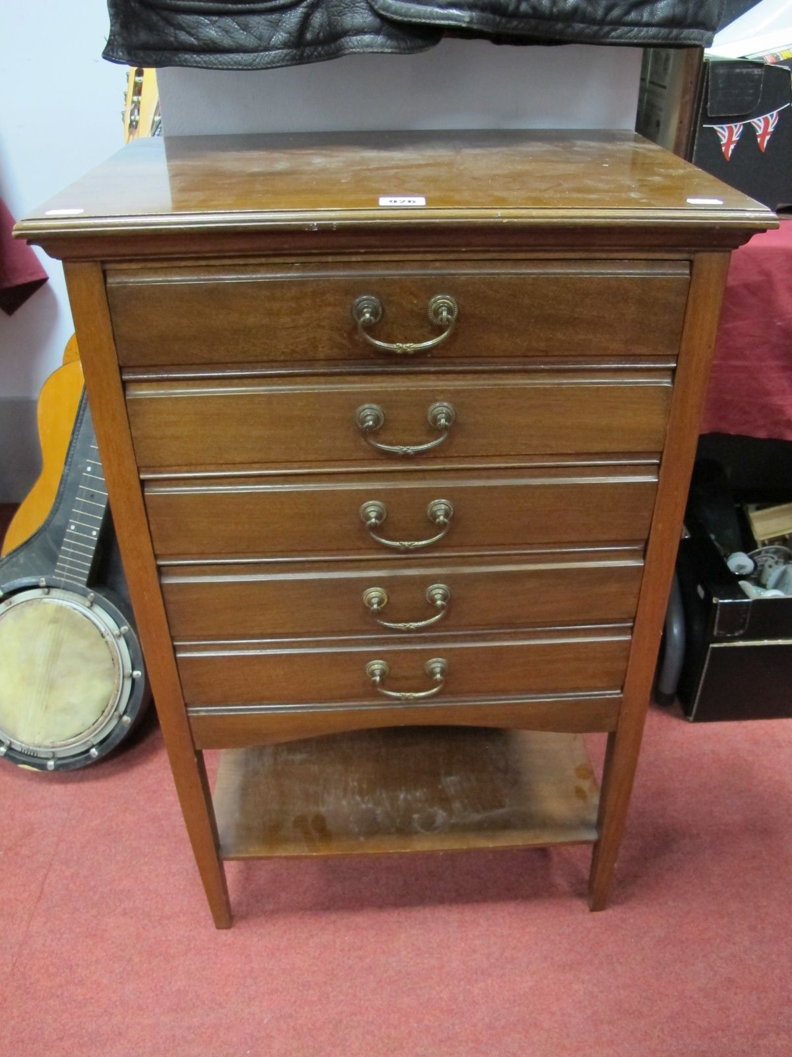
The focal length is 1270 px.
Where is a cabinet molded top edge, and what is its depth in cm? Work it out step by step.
Location: (395, 188)
Opposite edges: (20, 225), (759, 204)
Span in the image = √((759 − 20)² + (225 − 204)²) = 739 px
Physical span ≈ 57.2 cm
Depth = focal length × physical span ÷ span in the image = 1270 × 57.2 ÷ 739 = 98.3 cm
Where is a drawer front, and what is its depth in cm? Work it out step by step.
Location: (404, 299)
Opposite edges: (112, 316), (682, 308)
Span in the image = √((682 − 112)² + (316 − 308)²) = 570 px
Physical span ≈ 43.3 cm
Depth = focal length × physical span ÷ span in the image = 1270 × 43.3 ÷ 570 = 96.5 cm
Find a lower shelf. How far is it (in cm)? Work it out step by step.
Location: (404, 793)
Opposite edges: (214, 802), (594, 783)
Span in the image = √((594 − 214)² + (802 − 783)²) = 380 px
Physical span ≈ 40.5 cm
Depth = focal length × physical span ÷ span in the image = 1270 × 40.5 ÷ 380 = 135.4 cm
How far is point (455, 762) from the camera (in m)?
1.396
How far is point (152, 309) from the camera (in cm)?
95.6
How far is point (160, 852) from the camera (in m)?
1.420
